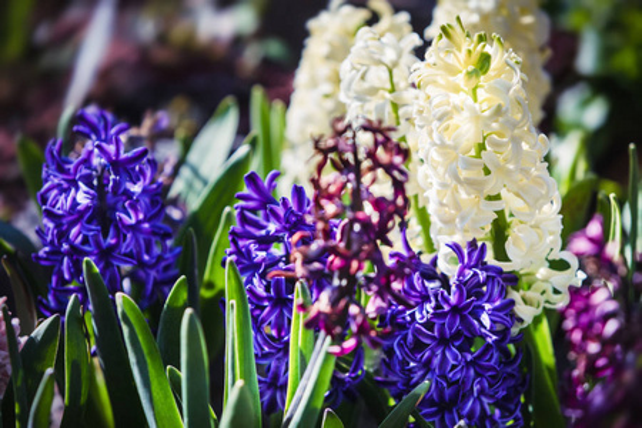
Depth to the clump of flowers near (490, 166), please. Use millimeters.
Approx. 525 mm.

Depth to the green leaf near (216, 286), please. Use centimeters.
Approx. 64.4 cm.

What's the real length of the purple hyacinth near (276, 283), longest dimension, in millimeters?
Approx. 116 mm.

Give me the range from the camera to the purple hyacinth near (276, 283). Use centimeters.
Approx. 54.2 cm.

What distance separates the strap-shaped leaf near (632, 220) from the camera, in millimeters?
Approx. 630 mm.

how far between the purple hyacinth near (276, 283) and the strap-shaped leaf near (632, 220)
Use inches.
Approx. 8.6 in.

